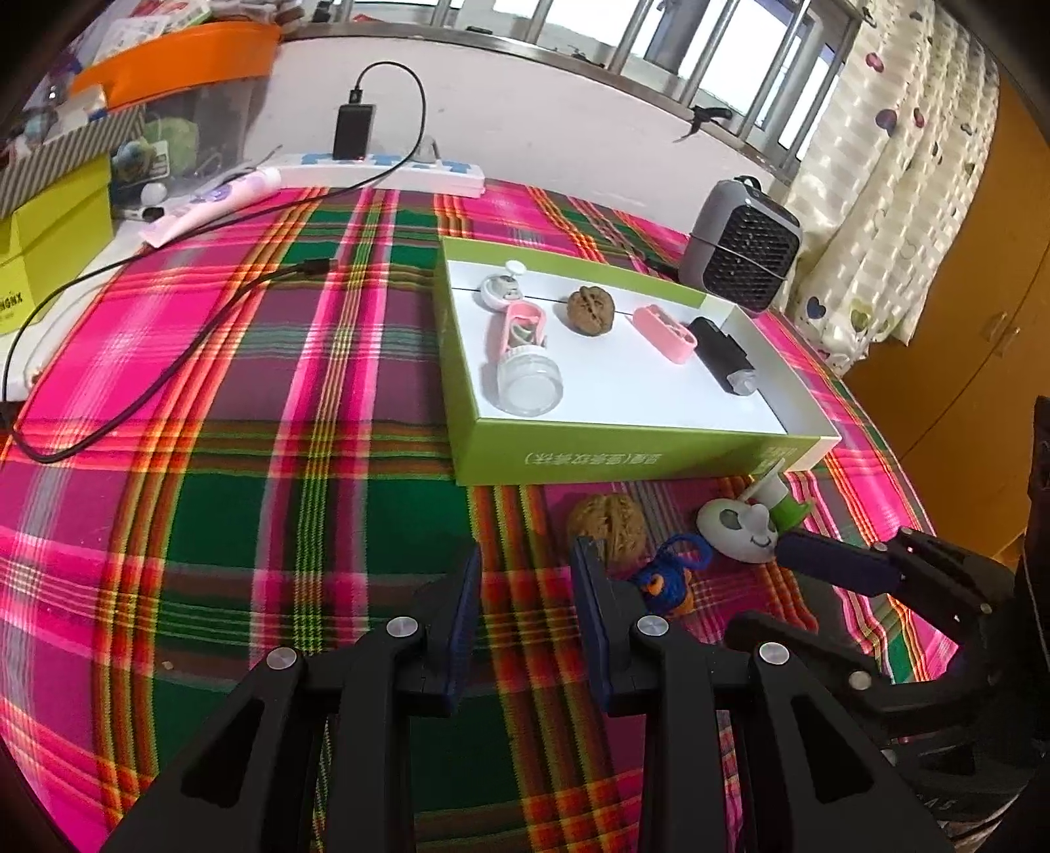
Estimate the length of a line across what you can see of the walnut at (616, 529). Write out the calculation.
Real size ≈ 3.2 cm
Opposite edges: (575, 504), (648, 549)
Size in the image = √((648 − 575)² + (549 − 504)²) = 86 px
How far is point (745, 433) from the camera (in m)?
0.163
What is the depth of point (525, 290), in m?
0.244
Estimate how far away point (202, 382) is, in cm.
13.9
